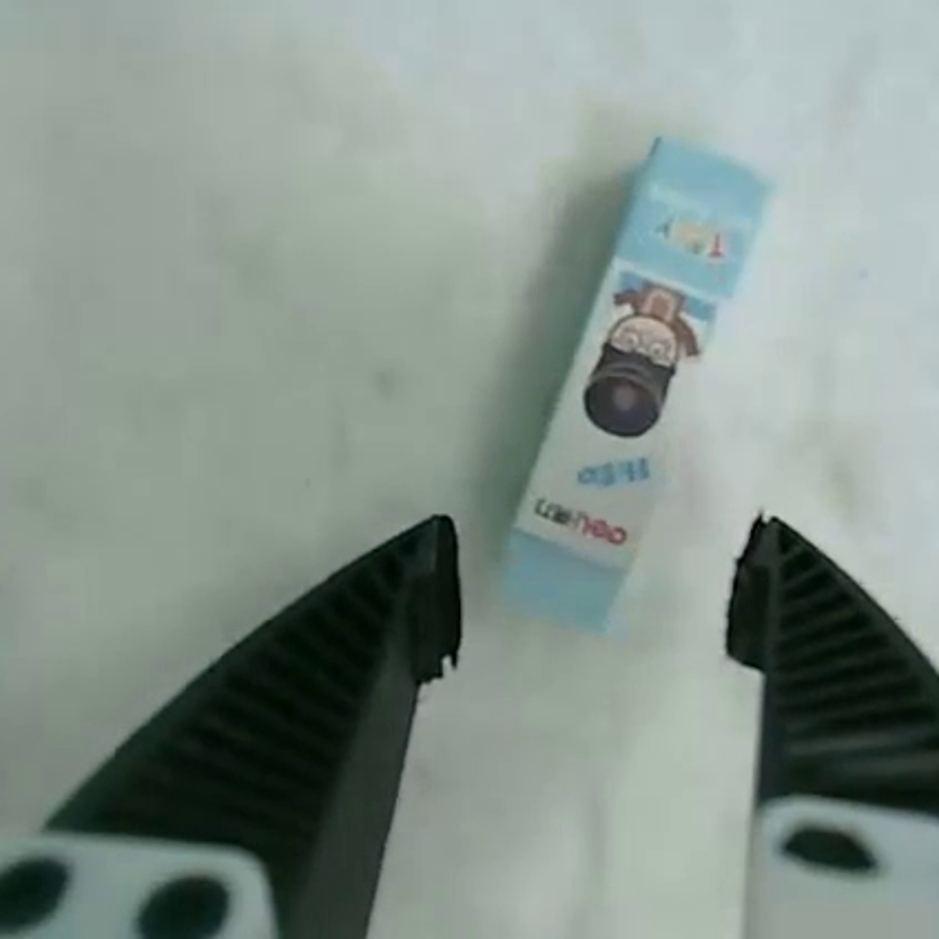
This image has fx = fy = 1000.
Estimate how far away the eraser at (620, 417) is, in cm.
12.1
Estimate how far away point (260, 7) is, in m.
0.15
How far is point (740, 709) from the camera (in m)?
0.15
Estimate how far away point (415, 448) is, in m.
0.15
